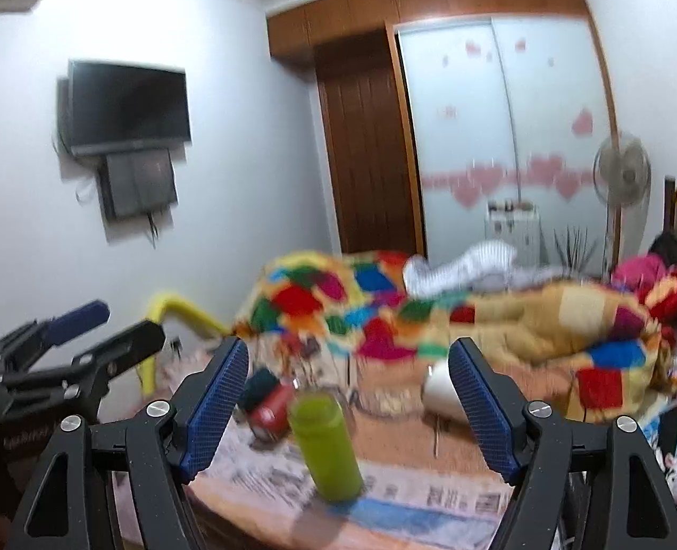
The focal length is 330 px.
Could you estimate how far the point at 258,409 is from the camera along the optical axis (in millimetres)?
519

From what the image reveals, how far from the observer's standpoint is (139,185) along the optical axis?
1.27m

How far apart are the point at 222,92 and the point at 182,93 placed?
17.66 inches

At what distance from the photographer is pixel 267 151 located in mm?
2338

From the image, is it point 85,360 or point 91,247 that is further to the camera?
point 91,247

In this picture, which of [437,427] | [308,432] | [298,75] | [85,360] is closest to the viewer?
[85,360]

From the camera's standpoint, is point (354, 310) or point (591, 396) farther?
point (354, 310)

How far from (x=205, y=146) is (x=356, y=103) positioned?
165.5 cm

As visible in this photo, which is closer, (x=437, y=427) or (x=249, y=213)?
(x=437, y=427)

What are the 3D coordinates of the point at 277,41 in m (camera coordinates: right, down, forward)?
(-0.518, -1.931, 2.198)

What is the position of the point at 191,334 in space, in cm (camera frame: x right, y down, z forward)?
(-81.5, 33.8, 168.3)

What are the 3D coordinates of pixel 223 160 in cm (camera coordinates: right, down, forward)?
(-73.2, -71.2, 189.8)

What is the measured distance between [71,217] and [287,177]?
5.975 feet

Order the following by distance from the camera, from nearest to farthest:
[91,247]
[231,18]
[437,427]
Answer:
[437,427], [91,247], [231,18]

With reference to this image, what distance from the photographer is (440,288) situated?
3.631ft

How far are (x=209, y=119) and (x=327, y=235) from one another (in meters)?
1.77

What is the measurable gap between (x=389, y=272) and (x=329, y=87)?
7.804 feet

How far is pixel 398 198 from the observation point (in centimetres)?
294.3

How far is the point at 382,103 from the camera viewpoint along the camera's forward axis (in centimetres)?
268.6

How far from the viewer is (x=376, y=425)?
50.9cm

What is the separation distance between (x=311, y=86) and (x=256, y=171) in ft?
4.37

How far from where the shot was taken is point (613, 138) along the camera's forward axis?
119.9 centimetres

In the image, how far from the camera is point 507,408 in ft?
0.25
